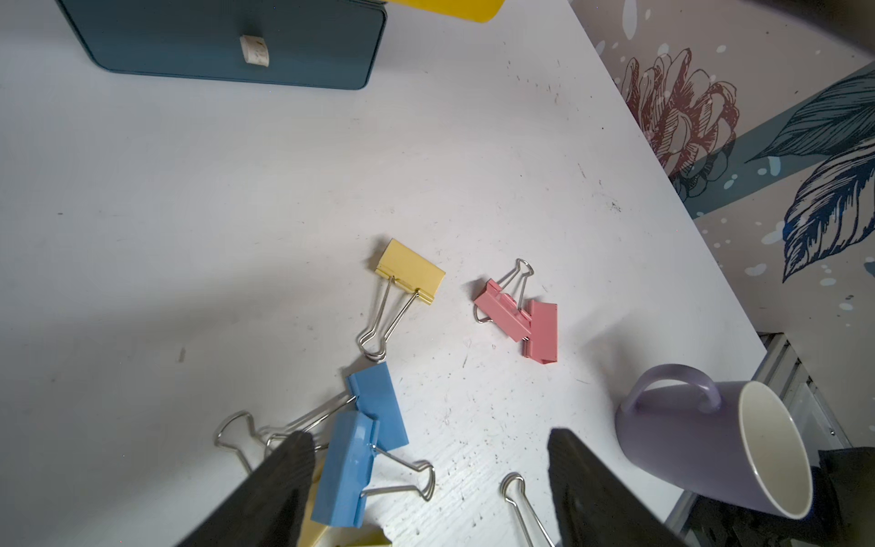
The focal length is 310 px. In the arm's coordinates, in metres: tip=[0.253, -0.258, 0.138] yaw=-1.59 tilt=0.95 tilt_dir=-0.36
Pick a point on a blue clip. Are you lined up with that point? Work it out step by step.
Blue clip: pixel (369, 384)
Going straight down, the gripper lands at: (359, 425)
Error right in the image ≈ 0.008 m
Error up in the image ≈ 0.022 m
Image right, in the arm's axes = (cos(yaw), sin(yaw)) = (cos(-1.59), sin(-1.59)) = (-0.019, -1.000)
Image up, in the arm's axes = (-sin(yaw), cos(yaw)) = (1.000, -0.019)
Move = error right * image right + error up * image up = 0.008 * (-0.019, -1.000) + 0.022 * (1.000, -0.019) = (0.022, -0.008) m
New position = tip + move = (0.253, -0.258) + (0.022, -0.008) = (0.275, -0.266) m
Length of the move = sqrt(0.022^2 + (-0.008)^2) = 0.023 m
Lined up (within 0.02 m)? 0.023 >= 0.02, so no
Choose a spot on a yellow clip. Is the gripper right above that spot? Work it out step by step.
Yellow clip: pixel (402, 265)
Going straight down, the gripper lands at: (359, 425)
Error right in the image ≈ 0.026 m
Error up in the image ≈ 0.105 m
Image right, in the arm's axes = (cos(yaw), sin(yaw)) = (cos(-1.59), sin(-1.59)) = (-0.019, -1.000)
Image up, in the arm's axes = (-sin(yaw), cos(yaw)) = (1.000, -0.019)
Move = error right * image right + error up * image up = 0.026 * (-0.019, -1.000) + 0.105 * (1.000, -0.019) = (0.105, -0.028) m
New position = tip + move = (0.253, -0.258) + (0.105, -0.028) = (0.358, -0.286) m
Length of the move = sqrt(0.105^2 + (-0.028)^2) = 0.109 m
Lined up (within 0.02 m)? 0.109 >= 0.02, so no
